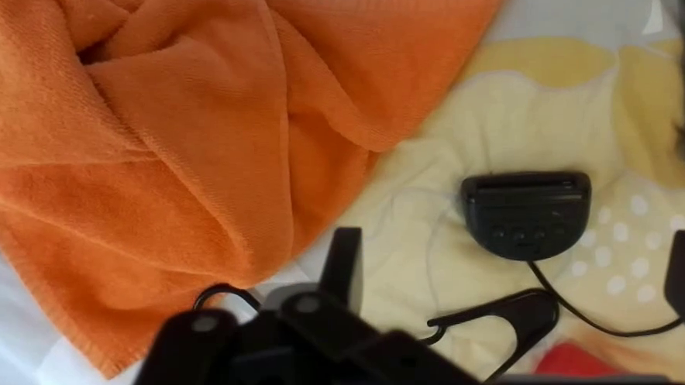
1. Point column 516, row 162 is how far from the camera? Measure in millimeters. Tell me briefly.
Roughly 443 millimetres.
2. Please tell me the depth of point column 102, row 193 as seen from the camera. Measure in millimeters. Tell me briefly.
Depth: 401 millimetres.
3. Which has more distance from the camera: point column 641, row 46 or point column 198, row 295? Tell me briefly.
Point column 198, row 295 is the more distant one.
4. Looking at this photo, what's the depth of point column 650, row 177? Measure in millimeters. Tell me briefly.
Estimated at 419 millimetres.
